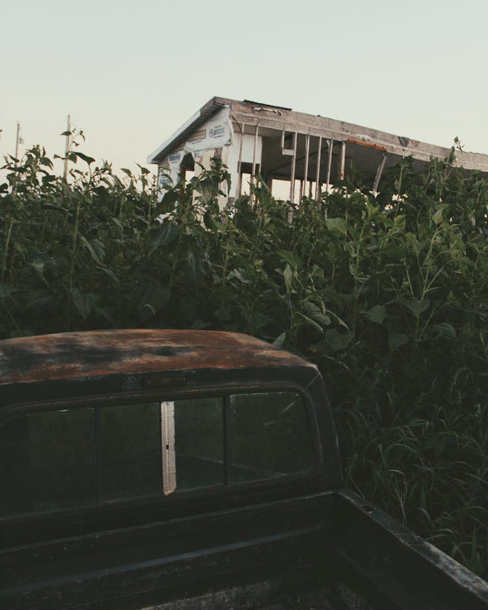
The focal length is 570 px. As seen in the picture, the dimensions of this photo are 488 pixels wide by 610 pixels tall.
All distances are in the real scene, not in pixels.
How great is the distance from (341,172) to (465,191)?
14.9 feet

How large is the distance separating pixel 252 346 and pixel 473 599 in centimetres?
119

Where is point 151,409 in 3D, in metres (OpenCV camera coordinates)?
(-0.33, 0.37, 2.01)

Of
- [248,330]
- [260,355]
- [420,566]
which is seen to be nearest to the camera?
[420,566]

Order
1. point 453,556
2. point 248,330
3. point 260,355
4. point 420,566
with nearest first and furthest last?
point 420,566 → point 260,355 → point 453,556 → point 248,330

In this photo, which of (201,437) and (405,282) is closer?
(201,437)

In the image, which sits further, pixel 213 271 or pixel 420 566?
pixel 213 271

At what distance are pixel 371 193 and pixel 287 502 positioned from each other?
3945mm

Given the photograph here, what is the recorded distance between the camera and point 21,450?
72.5 inches

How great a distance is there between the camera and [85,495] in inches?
75.5

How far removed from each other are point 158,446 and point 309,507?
68 cm

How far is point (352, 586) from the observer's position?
7.38 ft

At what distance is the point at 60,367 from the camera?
1.94 meters

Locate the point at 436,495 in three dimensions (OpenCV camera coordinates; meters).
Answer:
(1.12, 1.11, 3.33)

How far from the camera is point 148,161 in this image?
552 inches

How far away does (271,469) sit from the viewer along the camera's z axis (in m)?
2.21

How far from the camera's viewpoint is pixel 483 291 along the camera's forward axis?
3.88 m

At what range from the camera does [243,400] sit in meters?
2.14

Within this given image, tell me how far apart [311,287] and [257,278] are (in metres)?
0.35

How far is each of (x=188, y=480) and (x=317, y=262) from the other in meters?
2.58

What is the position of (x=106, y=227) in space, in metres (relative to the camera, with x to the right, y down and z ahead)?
(-1.07, -0.60, 4.46)

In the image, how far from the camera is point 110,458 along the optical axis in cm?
196

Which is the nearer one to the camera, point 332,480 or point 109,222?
point 332,480
